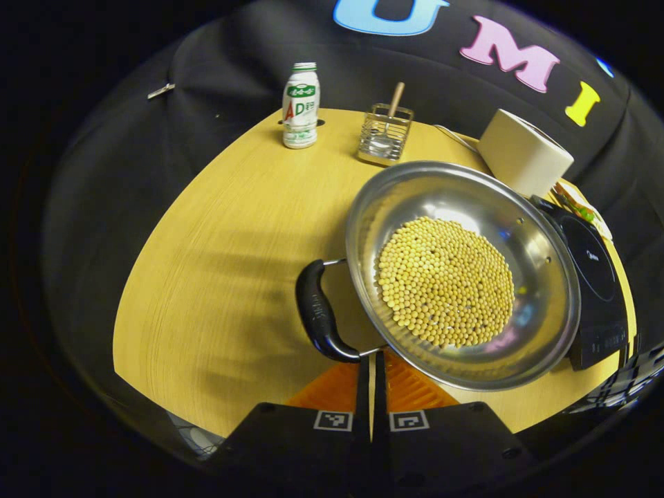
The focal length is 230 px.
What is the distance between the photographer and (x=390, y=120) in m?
0.268

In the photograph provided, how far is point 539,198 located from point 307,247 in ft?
1.352

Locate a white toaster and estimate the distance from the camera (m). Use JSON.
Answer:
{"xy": [524, 152], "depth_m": 0.258}

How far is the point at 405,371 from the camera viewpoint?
10.2 cm

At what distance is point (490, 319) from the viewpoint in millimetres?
184

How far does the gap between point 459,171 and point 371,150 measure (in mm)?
158

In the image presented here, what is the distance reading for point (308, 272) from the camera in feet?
0.511

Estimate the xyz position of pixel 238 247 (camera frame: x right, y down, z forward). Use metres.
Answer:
(-0.109, -0.002, 0.241)

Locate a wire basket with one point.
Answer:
[384, 134]

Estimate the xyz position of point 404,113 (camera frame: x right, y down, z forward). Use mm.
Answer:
(207, -495, 555)

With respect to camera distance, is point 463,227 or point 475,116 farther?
point 475,116

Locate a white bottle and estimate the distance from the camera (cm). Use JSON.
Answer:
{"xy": [301, 106], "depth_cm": 29.8}

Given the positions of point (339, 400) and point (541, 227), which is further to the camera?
point (541, 227)

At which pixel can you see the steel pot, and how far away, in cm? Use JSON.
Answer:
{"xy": [462, 274], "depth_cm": 21.9}

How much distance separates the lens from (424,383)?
0.284ft

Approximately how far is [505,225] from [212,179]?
459mm

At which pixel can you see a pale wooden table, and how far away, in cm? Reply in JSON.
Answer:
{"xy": [220, 263], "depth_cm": 22.9}

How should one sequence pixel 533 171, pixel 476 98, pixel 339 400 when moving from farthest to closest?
pixel 476 98
pixel 533 171
pixel 339 400

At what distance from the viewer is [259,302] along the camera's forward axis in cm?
20.5

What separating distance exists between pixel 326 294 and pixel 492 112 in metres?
0.824

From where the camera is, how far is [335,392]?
0.088 meters

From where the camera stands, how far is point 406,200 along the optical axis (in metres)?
0.248
